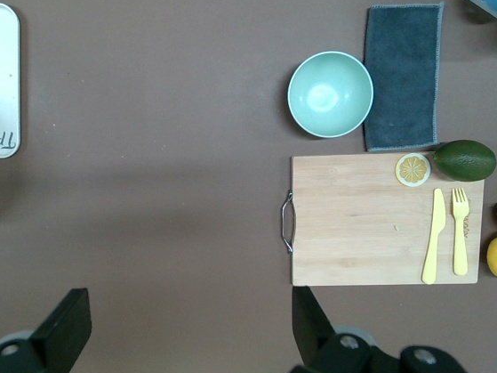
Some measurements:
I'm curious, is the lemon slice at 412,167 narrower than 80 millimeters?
Yes.
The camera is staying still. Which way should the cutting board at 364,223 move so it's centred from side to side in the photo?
left
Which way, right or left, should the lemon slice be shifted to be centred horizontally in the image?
left
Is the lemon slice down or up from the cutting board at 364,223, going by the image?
up
